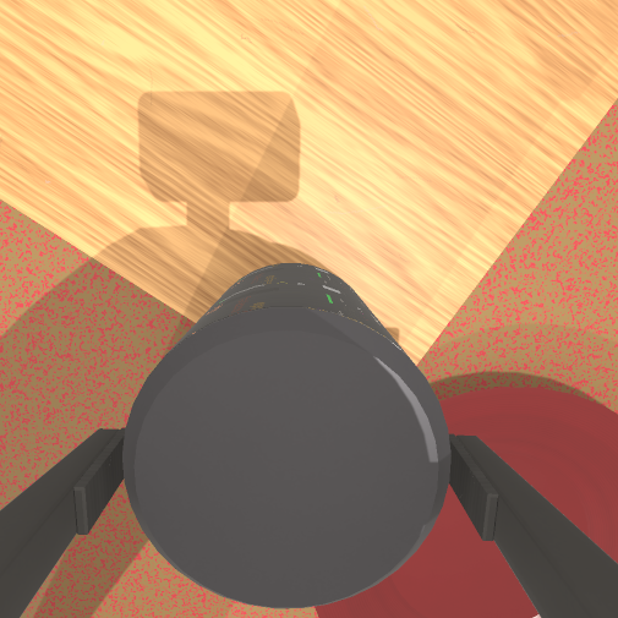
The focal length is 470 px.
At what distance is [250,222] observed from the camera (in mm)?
198

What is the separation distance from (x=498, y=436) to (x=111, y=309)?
0.181 metres

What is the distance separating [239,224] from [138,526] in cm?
15.4

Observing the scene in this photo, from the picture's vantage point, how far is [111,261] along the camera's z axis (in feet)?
0.655

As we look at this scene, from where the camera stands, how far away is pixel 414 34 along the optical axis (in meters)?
0.187

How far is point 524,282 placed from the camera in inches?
8.17

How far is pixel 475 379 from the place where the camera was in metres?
0.215

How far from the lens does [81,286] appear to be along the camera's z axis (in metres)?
0.202

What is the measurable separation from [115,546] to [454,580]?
167 millimetres

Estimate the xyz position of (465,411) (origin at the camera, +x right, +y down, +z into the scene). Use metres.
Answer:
(0.067, 0.044, 0.201)

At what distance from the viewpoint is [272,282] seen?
0.139m

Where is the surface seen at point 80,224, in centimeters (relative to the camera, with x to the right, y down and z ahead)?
(-9.7, -3.6, 19.6)

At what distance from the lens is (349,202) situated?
0.198 m

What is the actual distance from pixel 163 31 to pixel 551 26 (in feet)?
0.501

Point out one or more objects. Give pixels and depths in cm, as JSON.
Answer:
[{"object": "can", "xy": [286, 446], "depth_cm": 10.0}, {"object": "plate", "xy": [470, 573], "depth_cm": 22.9}]
